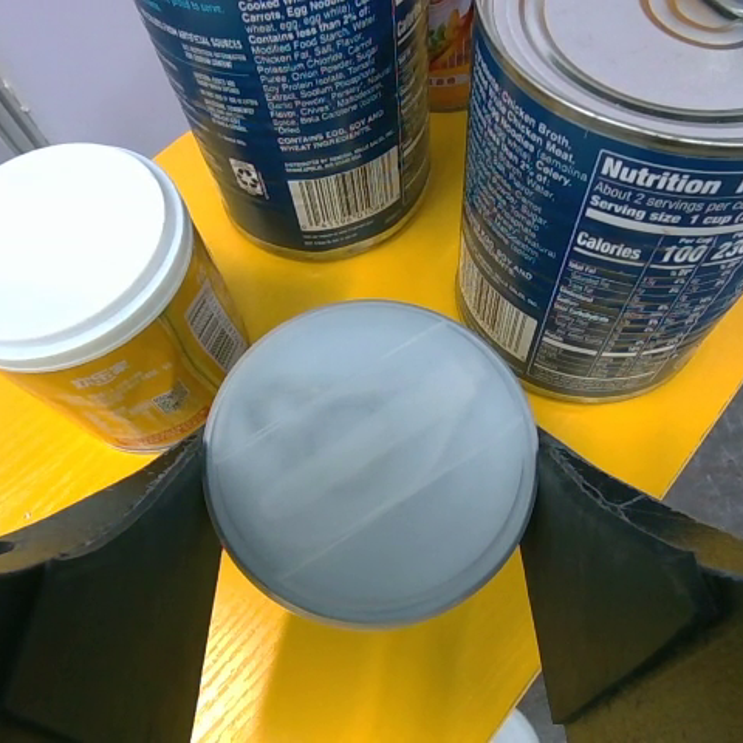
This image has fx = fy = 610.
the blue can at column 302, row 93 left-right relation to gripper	left
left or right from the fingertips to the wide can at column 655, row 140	right
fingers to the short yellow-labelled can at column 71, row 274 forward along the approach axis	3 centimetres
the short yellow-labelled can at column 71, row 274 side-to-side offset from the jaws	7 centimetres left
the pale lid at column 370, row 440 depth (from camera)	12 centimetres
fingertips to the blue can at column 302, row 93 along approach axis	8 centimetres
